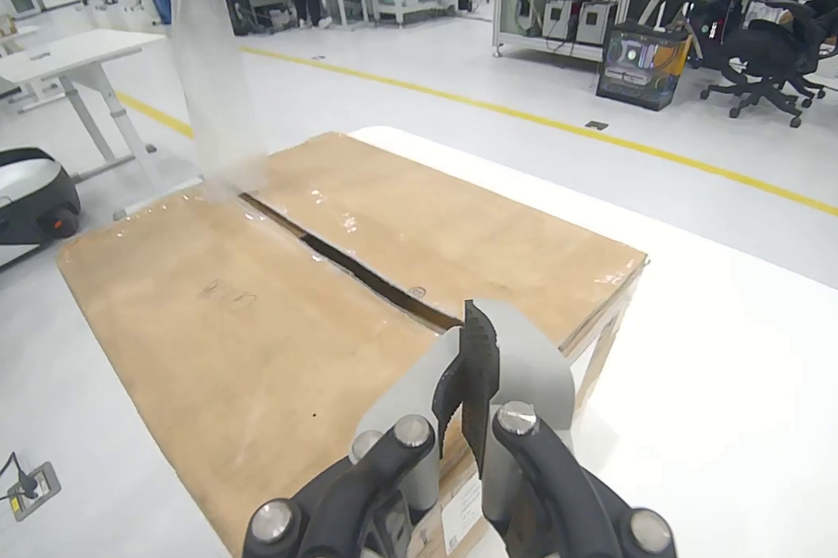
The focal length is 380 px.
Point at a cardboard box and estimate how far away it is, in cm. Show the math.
Location: (255, 325)
Opposite edges: (136, 406), (557, 219)
Apparent size = √((557 − 136)² + (406 − 219)²) = 461 px
Physical size ≈ 24.1 cm
Distance from the camera = focal length × physical size / apparent size = 380 × 24.1 / 461 = 19.9 cm
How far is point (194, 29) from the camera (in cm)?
20.9
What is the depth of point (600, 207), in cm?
55.6
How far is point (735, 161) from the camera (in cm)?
203.5
